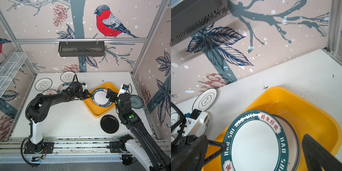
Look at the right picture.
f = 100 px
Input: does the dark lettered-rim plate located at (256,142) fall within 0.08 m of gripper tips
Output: No.
